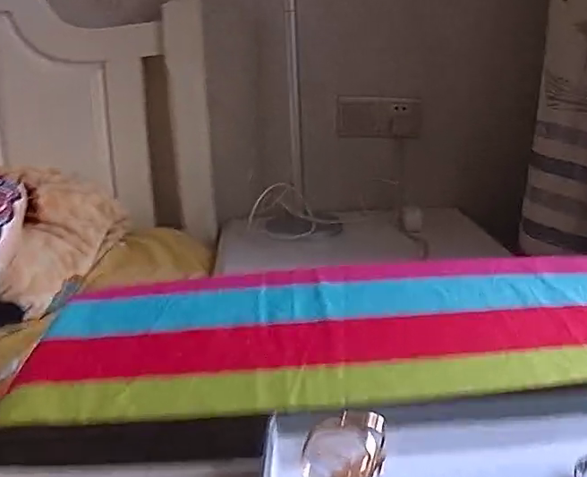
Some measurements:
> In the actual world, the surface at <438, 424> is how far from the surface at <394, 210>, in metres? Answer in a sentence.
Measured in 3D, the distance from the surface at <438, 424> to the surface at <394, 210> is 0.898 metres.
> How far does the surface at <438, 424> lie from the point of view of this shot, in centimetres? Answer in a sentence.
Measured from the camera, the surface at <438, 424> is 25.9 centimetres away.
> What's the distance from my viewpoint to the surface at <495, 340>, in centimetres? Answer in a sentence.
Relative to the camera, the surface at <495, 340> sits at a depth of 37.3 centimetres.
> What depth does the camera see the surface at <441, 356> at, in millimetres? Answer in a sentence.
In this image, the depth of the surface at <441, 356> is roughly 357 millimetres.
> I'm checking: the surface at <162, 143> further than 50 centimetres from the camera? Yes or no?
Yes.
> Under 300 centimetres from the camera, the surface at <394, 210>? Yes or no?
Yes.
